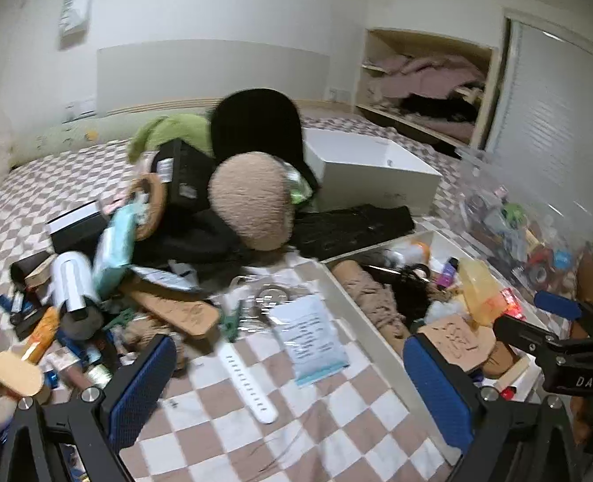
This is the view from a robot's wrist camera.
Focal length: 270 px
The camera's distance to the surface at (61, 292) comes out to 229 millimeters.
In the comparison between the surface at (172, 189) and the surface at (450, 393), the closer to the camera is the surface at (450, 393).
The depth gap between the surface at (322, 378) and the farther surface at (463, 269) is 113 millimeters.
